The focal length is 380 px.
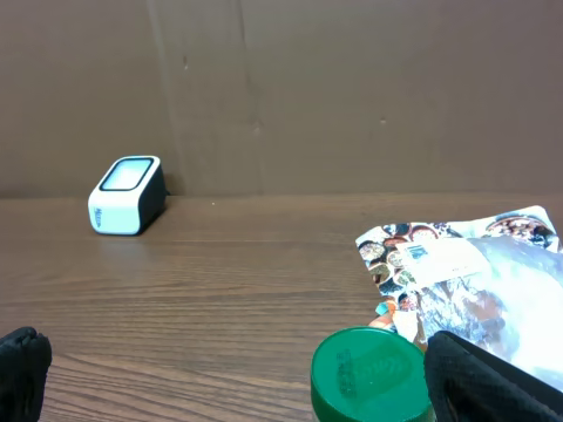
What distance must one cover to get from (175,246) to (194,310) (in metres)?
0.150

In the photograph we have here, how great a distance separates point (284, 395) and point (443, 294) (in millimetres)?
141

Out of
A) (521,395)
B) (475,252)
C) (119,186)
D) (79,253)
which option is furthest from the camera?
(119,186)

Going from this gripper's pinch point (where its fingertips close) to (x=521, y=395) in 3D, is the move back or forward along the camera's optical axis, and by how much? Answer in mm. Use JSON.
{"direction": "back", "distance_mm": 27}

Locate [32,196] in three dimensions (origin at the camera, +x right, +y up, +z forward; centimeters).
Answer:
(-54.7, 3.2, 78.2)

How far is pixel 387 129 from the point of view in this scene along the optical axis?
58.8cm

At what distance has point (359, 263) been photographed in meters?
0.454

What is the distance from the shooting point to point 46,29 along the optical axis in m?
0.616

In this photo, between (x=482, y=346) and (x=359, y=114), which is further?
(x=359, y=114)

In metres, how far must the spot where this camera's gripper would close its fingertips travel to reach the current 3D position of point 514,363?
0.205

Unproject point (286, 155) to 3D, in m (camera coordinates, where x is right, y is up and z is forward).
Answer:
(0.007, 0.092, 0.632)

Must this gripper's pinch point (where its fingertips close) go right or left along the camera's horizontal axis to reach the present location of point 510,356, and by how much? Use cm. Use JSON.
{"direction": "right", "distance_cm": 14.3}

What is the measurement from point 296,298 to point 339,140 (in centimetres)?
29.8

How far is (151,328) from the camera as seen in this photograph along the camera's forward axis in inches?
14.70

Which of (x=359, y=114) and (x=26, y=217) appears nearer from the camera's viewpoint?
(x=359, y=114)

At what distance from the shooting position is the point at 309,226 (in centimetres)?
54.6

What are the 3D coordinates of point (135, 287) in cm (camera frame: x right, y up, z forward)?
(-17.5, -9.2, 44.1)

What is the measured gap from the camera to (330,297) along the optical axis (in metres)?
0.401

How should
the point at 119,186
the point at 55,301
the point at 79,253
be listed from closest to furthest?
the point at 55,301 → the point at 79,253 → the point at 119,186

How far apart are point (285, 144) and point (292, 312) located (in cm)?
31.9

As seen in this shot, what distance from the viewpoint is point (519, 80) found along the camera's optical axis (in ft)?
1.747

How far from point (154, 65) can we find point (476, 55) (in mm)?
475

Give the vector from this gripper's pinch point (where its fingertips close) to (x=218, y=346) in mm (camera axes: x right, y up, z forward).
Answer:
(-49, -91, 253)

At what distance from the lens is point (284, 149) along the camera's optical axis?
0.629 meters

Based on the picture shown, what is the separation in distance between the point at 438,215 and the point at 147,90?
1.633 feet

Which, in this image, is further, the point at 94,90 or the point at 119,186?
the point at 94,90

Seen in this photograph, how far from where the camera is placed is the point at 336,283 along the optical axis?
422 millimetres
